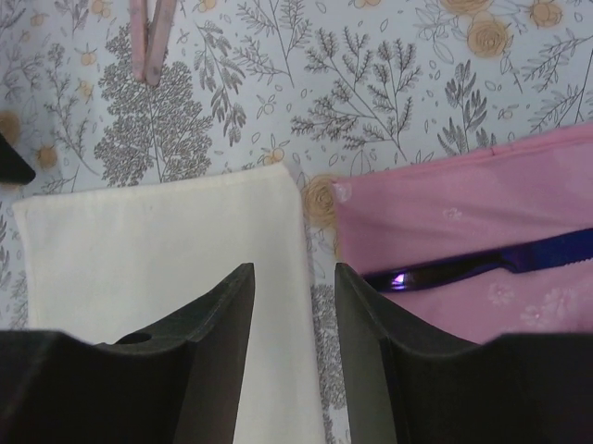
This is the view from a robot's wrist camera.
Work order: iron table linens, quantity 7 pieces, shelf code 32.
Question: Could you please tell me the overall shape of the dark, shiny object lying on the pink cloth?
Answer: It is long and narrow.

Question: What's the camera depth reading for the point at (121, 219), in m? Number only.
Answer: 0.296

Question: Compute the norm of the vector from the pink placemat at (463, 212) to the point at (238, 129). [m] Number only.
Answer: 0.175

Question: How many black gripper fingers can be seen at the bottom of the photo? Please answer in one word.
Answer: Two

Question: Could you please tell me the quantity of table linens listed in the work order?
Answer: 7 pieces

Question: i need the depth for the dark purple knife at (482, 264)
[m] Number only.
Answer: 0.239

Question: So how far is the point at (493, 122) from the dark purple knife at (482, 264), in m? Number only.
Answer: 0.098

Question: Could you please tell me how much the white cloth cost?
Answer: The photo can't show its price.

